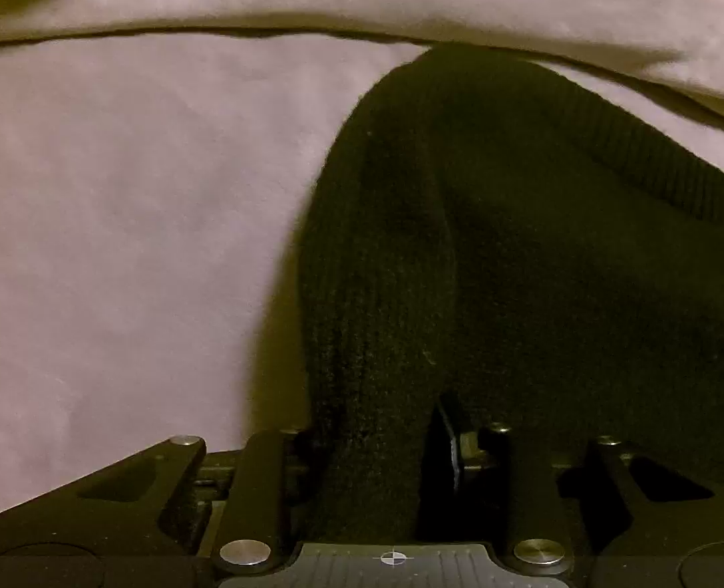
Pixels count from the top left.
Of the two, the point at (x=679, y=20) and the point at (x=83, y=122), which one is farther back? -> The point at (x=679, y=20)
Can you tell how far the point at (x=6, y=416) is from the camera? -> About 15.8 centimeters
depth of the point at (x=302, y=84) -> About 28.0 centimeters
